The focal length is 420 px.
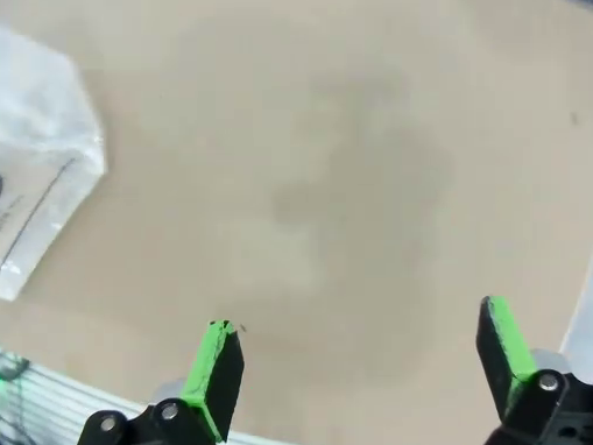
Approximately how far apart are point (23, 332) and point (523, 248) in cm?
64.2

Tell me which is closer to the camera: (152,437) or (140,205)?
(152,437)

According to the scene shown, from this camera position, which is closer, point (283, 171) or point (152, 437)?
point (152, 437)

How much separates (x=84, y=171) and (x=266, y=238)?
0.218 m

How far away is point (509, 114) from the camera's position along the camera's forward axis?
432mm

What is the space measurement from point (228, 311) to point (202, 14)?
32.9 cm

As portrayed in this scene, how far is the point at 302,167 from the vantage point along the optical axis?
1.433 ft

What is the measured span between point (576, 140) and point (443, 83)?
0.640ft

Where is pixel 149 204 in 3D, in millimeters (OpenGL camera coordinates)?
(-160, 19, -439)

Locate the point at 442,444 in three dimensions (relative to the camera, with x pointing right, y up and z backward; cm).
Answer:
(19.6, -30.5, -49.5)

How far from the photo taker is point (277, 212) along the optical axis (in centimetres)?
44.3

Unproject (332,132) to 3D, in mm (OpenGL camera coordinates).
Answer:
(38, 95, -432)

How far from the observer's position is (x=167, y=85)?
0.421 metres

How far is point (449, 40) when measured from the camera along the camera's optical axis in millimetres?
419

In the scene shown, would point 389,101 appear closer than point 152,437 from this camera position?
No

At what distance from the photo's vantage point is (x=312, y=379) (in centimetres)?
47.3

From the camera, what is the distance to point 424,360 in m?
0.473

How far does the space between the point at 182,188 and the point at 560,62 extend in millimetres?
477

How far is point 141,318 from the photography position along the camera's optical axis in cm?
45.7

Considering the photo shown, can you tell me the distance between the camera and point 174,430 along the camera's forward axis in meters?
0.088

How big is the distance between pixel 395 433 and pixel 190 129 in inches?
17.64
